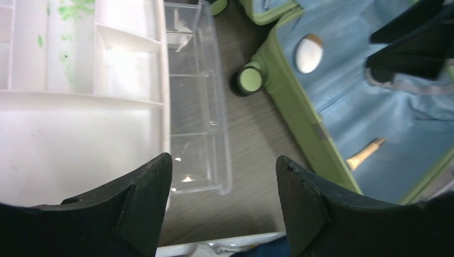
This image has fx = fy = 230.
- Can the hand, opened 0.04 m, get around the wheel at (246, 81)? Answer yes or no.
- no
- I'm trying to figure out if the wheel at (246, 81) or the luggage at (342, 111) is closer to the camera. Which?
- the wheel
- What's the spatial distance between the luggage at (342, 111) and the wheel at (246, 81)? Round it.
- about 27 cm
